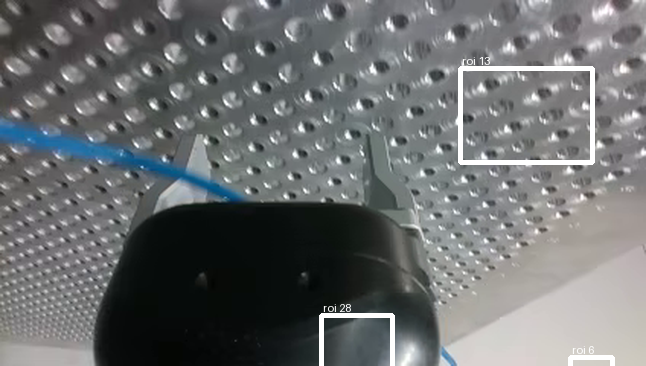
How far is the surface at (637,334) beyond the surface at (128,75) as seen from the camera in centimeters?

113.0 cm.

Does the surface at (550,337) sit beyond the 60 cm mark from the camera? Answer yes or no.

Yes.

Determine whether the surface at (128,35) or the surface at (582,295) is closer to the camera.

The surface at (128,35).

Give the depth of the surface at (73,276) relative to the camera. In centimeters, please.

37.5 cm.

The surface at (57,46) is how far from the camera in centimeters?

16.4 cm.

